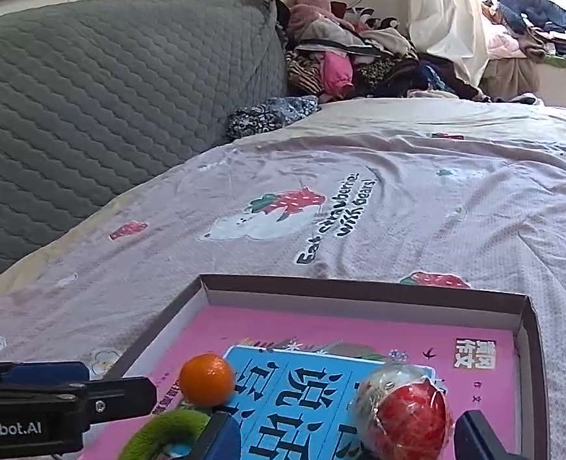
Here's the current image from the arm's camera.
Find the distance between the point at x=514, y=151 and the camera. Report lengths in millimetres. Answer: 623 mm
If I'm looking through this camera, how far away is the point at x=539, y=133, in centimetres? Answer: 85.1 cm
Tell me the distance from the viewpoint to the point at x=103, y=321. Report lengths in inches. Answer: 15.7 in
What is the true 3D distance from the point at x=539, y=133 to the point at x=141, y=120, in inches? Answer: 40.9 in
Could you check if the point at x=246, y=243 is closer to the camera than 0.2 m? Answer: no
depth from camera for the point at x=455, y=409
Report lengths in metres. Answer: 0.212 m
